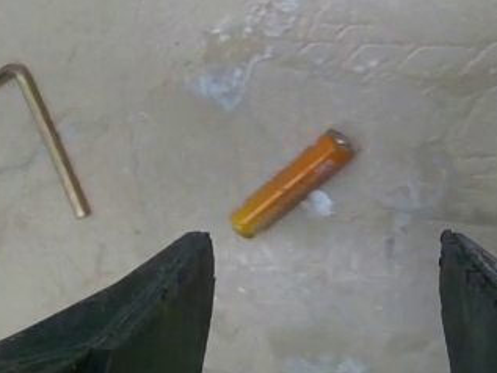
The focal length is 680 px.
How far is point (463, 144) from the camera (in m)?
0.186
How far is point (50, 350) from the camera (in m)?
0.081
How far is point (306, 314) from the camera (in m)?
0.210
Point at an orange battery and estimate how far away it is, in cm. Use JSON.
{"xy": [326, 155], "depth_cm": 19.2}
